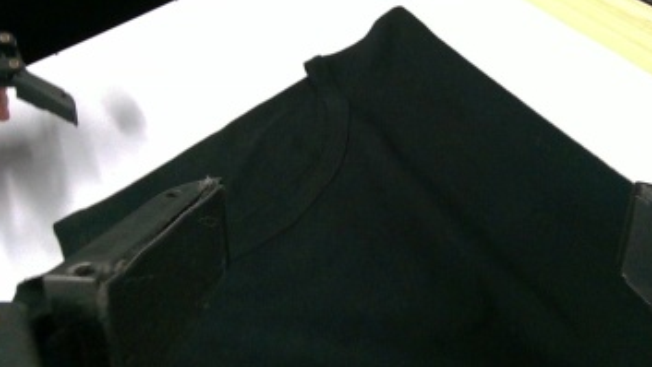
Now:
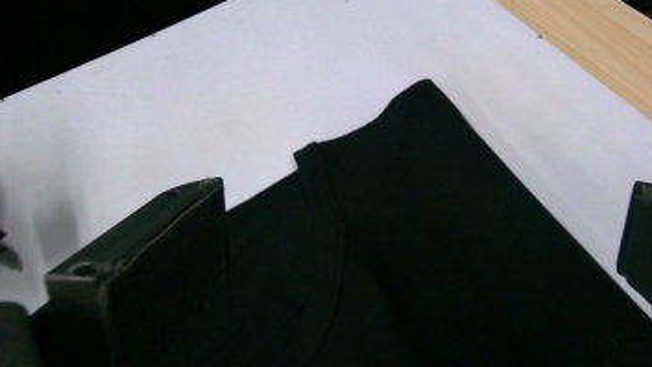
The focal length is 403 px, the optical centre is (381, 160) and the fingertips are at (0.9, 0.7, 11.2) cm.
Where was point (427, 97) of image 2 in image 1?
[402, 20]
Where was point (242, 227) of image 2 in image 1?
[270, 114]
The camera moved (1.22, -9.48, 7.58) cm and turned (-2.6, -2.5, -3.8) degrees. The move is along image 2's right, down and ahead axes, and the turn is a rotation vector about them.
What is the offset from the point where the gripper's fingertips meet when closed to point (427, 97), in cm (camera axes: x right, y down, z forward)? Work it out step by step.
Match in image 1: (402, 20)
Lens distortion: small
Corrected for the turn = (402, 20) rotated by (2.6, 2.5, 3.8) degrees = (430, 1)
Disparity in y = 1 - 97 = -96 px
Pixels from centre = 1 - 160 = -159 px
Depth = (focal length · move down - pixels from centre · move ahead) / disparity = (403 · (-9.48) - (-159) · 7.58) / (-96) = (-3820.44 - (-1205.22)) / (-96) = -2615.22 / (-96) = 27.2 cm
Right of the camera = (x - centre x) · depth / focal length = (427 - 381) · 27.2 / 403 = 3.1 cm
Down from the camera = (y - centre y) · depth / focal length = (97 - 160) · 27.2 / 403 = -4.3 cm
From the fingertips = (right, down, depth) - fingertips = (3.1, -4.3, 27.2) - (0.9, 0.7, 11.2) = (2.2, -5.0, 16.0) cm
Between the fingers? no
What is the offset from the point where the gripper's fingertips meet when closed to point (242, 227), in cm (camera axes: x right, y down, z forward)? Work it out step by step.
Match in image 1: (270, 114)
Lens distortion: small
Corrected for the turn = (270, 114) rotated by (2.6, 2.5, 3.8) degrees = (292, 89)
Disparity in y = 89 - 227 = -138 px
Pixels from centre = 89 - 160 = -71 px
Depth = (focal length · move down - pixels from centre · move ahead) / disparity = (403 · (-9.48) - (-71) · 7.58) / (-138) = (-3820.44 - (-538.18)) / (-138) = -3282.26 / (-138) = 23.8 cm
Right of the camera = (x - centre x) · depth / focal length = (242 - 381) · 23.8 / 403 = -8.2 cm
Down from the camera = (y - centre y) · depth / focal length = (227 - 160) · 23.8 / 403 = 4.0 cm
From the fingertips = (right, down, depth) - fingertips = (-8.2, 4.0, 23.8) - (0.9, 0.7, 11.2) = (-9.1, 3.3, 12.6) cm
Between the fingers? no
